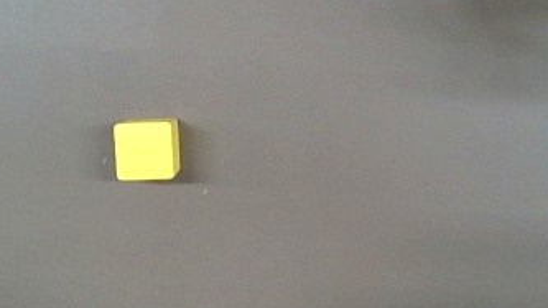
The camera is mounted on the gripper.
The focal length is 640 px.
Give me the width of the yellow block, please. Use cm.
Somewhere near 5.8 cm.
